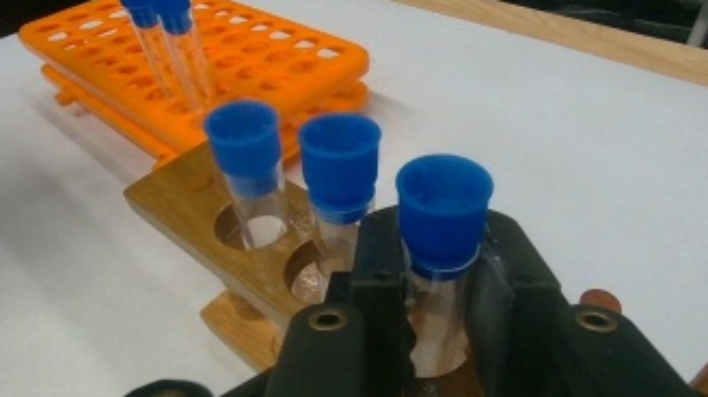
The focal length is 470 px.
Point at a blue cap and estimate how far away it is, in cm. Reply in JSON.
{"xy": [443, 186], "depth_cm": 7.1}
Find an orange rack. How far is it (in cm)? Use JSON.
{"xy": [279, 63], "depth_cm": 27.7}
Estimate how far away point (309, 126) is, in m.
0.094
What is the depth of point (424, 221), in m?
0.066
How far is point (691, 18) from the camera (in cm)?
173.5
